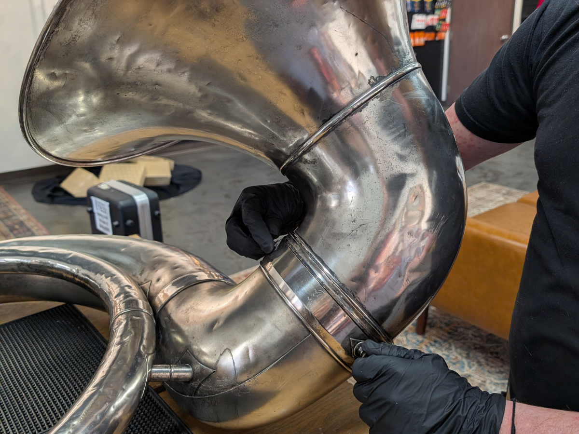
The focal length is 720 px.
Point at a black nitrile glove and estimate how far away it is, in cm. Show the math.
Position in the image: (263, 218)
Edge pixels: (229, 248), (297, 188)
Size in pixels = √((297 − 229)² + (248 − 188)²) = 91 px
True size ≈ 12.7 cm
Distance = focal length × true size / size in pixels = 720 × 12.7 / 91 = 100.5 cm
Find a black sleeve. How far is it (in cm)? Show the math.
Position in the image: (504, 93)
Edge pixels: (488, 139), (535, 11)
Size in pixels = √((535 − 488)² + (139 − 11)²) = 136 px
True size ≈ 20.3 cm
Distance = focal length × true size / size in pixels = 720 × 20.3 / 136 = 107.5 cm
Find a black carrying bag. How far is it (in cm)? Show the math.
Position in the image: (164, 192)
Edge pixels: (32, 193), (200, 179)
Size in pixels = √((200 − 32)² + (193 − 179)²) = 169 px
True size ≈ 75.9 cm
Distance = focal length × true size / size in pixels = 720 × 75.9 / 169 = 323.4 cm
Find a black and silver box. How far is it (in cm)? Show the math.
Position in the image: (124, 210)
Edge pixels: (87, 197), (160, 222)
Size in pixels = √((160 − 87)² + (222 − 197)²) = 77 px
True size ≈ 20.5 cm
Distance = focal length × true size / size in pixels = 720 × 20.5 / 77 = 191.7 cm
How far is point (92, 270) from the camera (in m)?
1.01
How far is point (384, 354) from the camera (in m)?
0.89
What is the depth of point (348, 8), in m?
0.89
